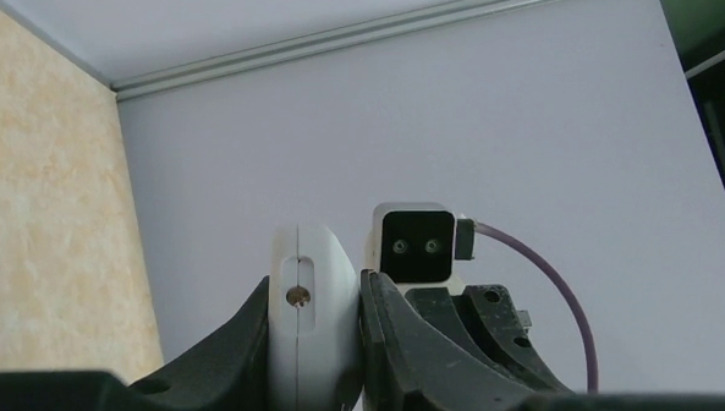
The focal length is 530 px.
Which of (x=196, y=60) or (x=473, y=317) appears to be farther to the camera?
(x=196, y=60)

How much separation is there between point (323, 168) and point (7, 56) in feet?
1.56

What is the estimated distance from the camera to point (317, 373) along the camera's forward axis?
10.2cm

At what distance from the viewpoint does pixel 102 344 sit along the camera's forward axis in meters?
0.61

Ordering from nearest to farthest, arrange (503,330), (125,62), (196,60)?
(503,330), (125,62), (196,60)

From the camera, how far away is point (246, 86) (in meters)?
0.91

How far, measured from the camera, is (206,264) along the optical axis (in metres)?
0.87

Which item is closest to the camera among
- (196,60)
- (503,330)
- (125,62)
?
(503,330)

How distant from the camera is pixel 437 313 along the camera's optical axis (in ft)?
0.81

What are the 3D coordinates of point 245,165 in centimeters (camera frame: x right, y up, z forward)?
(-20.1, 6.7, 89.0)

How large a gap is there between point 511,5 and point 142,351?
31.32 inches

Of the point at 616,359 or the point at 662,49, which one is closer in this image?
the point at 616,359

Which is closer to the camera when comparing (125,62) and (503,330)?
(503,330)

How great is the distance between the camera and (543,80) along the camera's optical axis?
0.90 meters

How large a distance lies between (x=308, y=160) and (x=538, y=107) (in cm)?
39.1

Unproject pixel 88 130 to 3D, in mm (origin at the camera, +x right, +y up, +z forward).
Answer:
(-381, 105, 710)

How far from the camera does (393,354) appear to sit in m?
0.09

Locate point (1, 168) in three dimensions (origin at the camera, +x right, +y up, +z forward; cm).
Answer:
(-35.8, 3.7, 49.9)

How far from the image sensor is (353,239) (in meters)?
0.87

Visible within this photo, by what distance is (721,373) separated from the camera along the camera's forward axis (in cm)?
84.2

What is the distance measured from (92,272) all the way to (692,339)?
886mm

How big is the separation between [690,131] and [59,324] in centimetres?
95.4

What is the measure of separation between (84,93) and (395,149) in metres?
0.48
